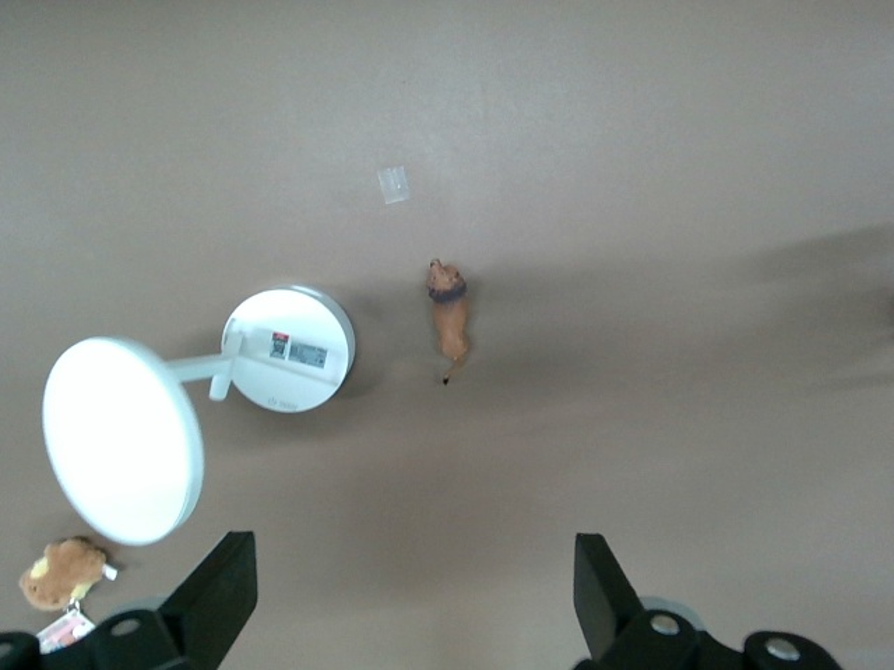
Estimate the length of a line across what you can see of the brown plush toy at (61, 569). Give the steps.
Physical size: about 6.5 cm
Opposite edges: (46, 548), (82, 597)
Size in the image = sqrt((82 - 46)^2 + (597 - 548)^2) = 61 px
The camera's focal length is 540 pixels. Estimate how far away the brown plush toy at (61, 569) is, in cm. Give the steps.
Depth = focal length * physical size / size in the image = 540 * 6.5 / 61 = 57.5 cm
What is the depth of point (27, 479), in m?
0.569
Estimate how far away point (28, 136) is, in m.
0.481
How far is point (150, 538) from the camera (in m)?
0.299
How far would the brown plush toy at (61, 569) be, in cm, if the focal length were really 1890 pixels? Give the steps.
Depth = focal length * physical size / size in the image = 1890 * 6.5 / 61 = 201.4 cm
